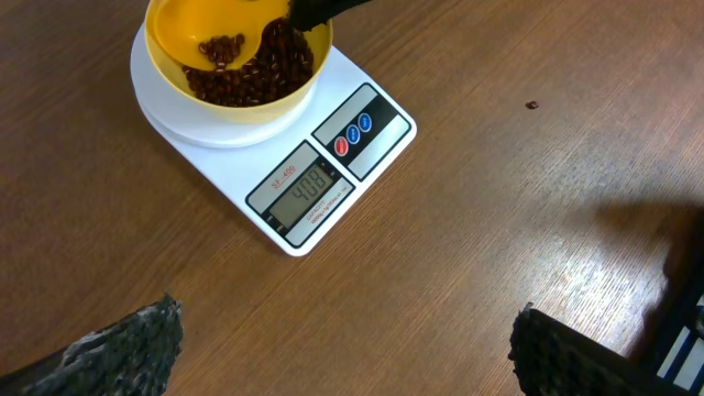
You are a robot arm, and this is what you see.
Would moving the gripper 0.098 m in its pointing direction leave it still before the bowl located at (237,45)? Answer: Yes.
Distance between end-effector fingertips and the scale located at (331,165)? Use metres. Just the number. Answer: 0.20
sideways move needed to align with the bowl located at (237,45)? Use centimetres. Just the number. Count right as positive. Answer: -8
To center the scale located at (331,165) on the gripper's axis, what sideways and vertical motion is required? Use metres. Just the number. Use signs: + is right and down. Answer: (-0.02, 0.03)
